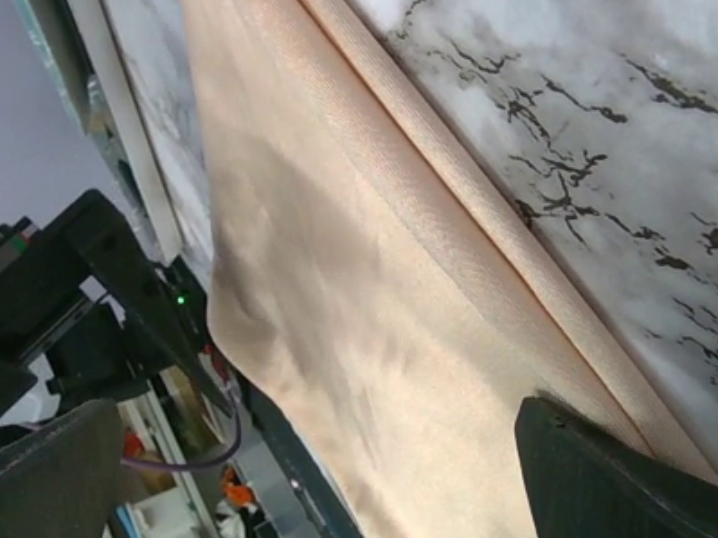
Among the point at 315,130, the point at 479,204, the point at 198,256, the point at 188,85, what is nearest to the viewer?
the point at 479,204

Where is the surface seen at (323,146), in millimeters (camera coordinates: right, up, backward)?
(-10, 32, -192)

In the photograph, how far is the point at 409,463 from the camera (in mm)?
243

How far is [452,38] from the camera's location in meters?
0.12

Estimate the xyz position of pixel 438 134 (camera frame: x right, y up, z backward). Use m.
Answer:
(0.015, 0.026, -0.138)

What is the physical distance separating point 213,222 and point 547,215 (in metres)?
0.22

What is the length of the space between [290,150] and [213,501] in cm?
239.8

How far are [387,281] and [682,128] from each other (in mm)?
111

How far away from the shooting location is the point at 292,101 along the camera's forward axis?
7.70 inches

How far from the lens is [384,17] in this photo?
0.468 feet

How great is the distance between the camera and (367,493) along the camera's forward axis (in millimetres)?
305

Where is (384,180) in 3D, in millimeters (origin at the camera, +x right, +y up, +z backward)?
(5, 19, -153)

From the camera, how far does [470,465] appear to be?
0.644 ft

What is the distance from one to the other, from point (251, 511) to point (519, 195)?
2.30 metres

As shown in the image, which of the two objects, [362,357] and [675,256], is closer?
[675,256]

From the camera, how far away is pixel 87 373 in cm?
56.2

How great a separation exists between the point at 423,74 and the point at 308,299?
144mm

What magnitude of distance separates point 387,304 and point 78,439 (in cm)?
9.8

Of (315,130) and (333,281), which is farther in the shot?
(333,281)

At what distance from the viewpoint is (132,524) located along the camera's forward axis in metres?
2.28

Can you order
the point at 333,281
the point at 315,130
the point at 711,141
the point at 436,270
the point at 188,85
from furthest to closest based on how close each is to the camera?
the point at 188,85
the point at 333,281
the point at 315,130
the point at 436,270
the point at 711,141

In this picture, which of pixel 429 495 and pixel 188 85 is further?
pixel 188 85

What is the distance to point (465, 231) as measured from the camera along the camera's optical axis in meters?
0.14
